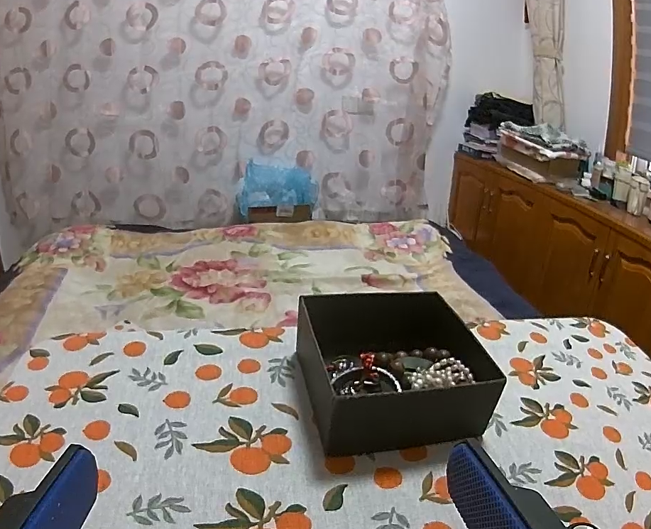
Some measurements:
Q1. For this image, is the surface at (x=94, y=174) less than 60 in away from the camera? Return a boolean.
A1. false

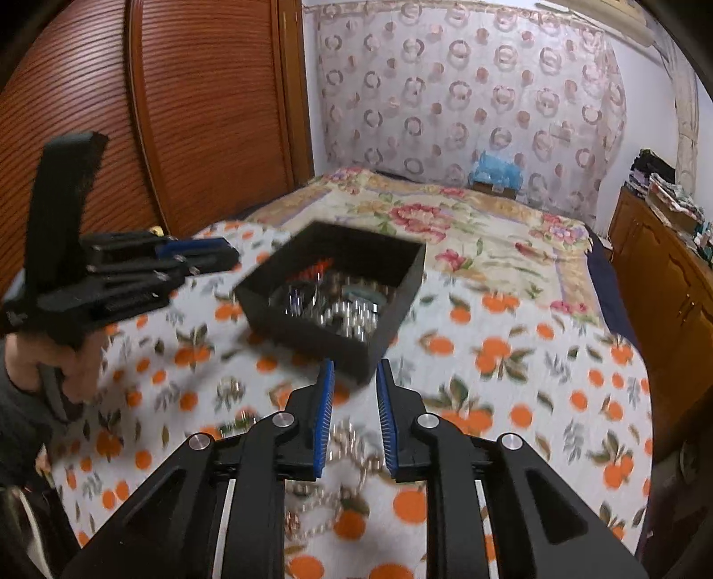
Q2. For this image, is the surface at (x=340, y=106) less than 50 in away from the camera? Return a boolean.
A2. false

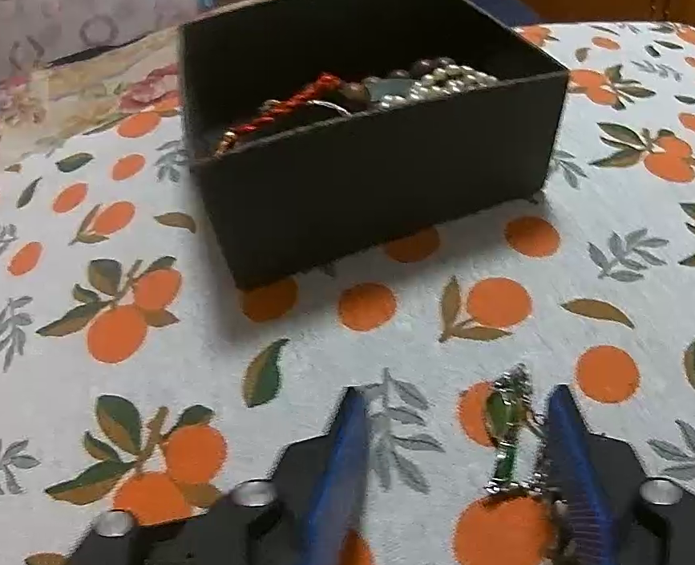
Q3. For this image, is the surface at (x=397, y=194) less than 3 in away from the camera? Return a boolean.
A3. false

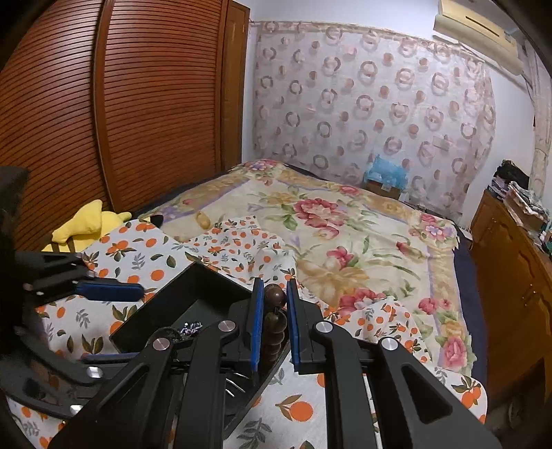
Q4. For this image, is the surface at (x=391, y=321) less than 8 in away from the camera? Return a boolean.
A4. false

